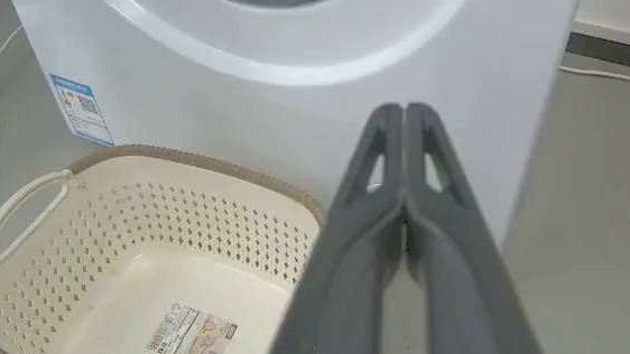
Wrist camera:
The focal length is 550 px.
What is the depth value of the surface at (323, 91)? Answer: 52.9 cm
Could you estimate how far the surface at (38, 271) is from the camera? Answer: 60.5 cm
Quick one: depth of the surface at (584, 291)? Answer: 64.5 cm
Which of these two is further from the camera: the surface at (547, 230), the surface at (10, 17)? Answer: the surface at (10, 17)
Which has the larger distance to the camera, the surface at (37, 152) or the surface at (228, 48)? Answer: the surface at (37, 152)
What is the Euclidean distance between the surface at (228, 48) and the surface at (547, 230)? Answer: 46.5 cm
